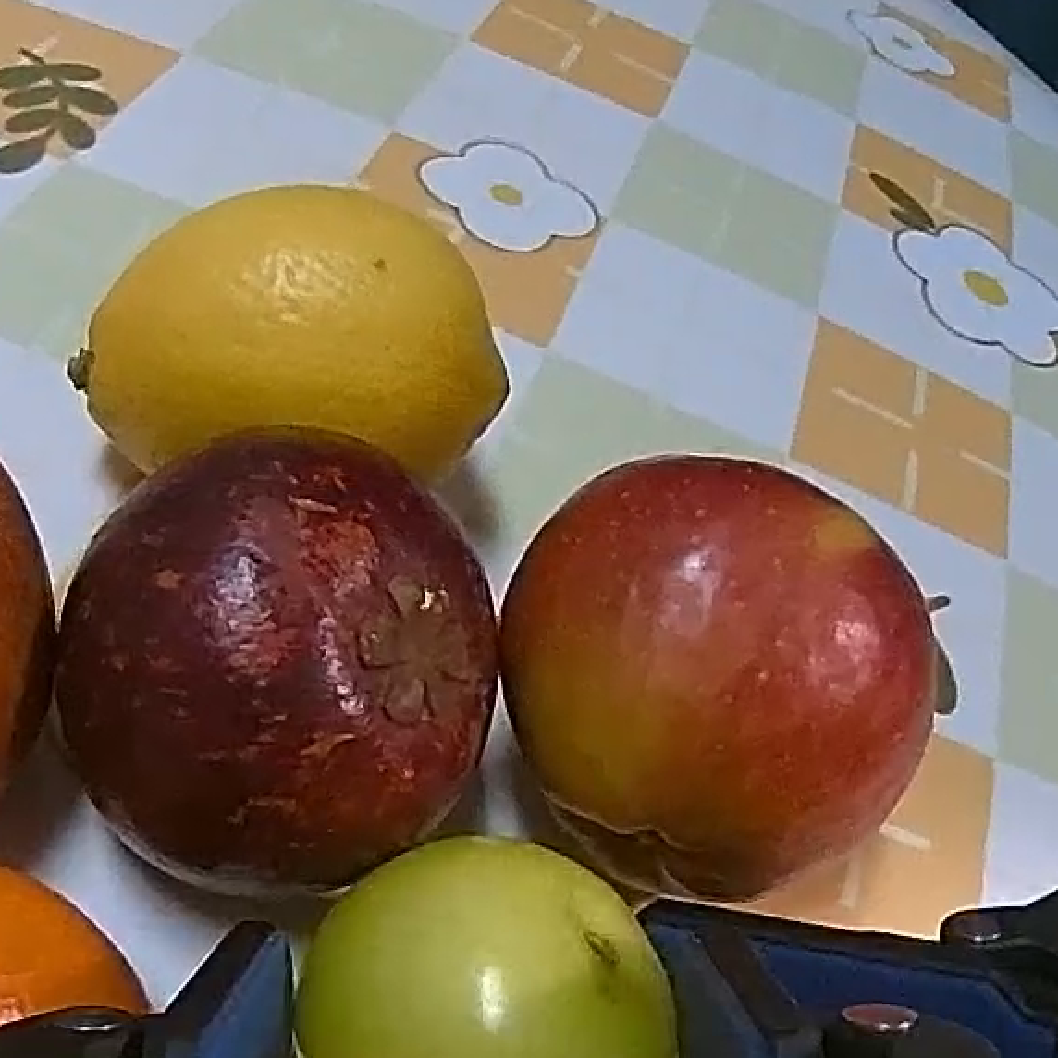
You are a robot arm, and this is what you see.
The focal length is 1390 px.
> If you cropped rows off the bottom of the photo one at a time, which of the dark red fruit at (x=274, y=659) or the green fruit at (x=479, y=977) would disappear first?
The green fruit
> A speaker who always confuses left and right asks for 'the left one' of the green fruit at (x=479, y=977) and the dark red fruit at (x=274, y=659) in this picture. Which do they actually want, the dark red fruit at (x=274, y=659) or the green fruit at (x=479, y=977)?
The green fruit
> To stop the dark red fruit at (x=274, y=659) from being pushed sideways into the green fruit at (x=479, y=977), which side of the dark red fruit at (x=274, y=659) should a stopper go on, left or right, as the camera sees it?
Right
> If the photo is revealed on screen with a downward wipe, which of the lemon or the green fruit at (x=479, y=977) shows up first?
The lemon
